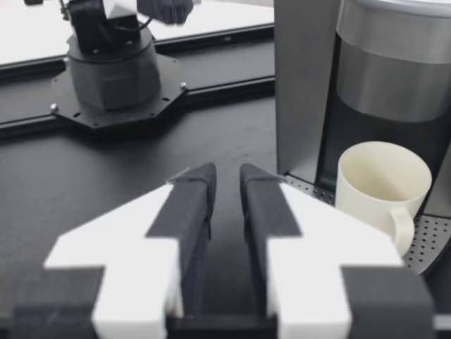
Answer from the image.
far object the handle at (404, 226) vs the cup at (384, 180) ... the cup
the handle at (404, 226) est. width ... 1.6 cm
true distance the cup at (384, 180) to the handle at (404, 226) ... 9.0 cm
